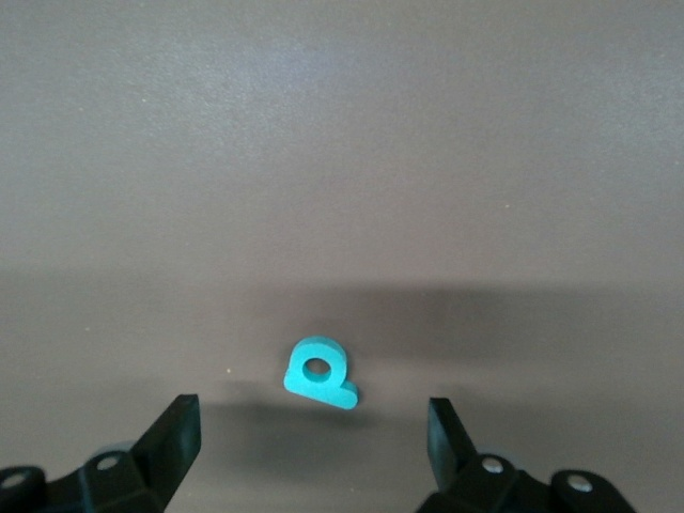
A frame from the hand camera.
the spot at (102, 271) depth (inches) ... 7.0
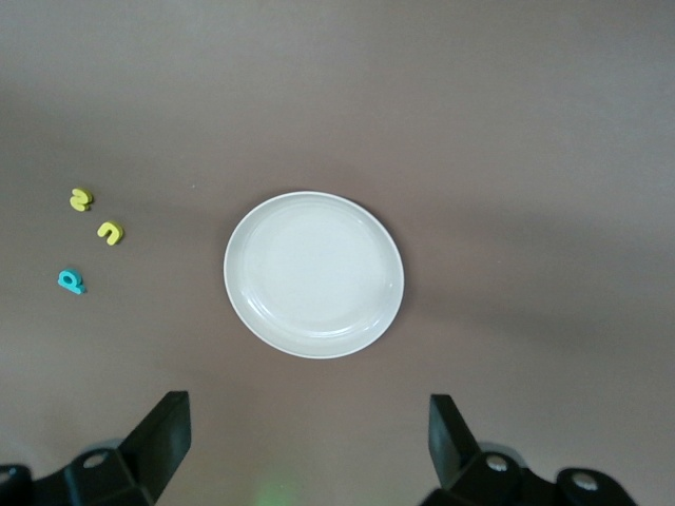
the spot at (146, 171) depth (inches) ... 17.9
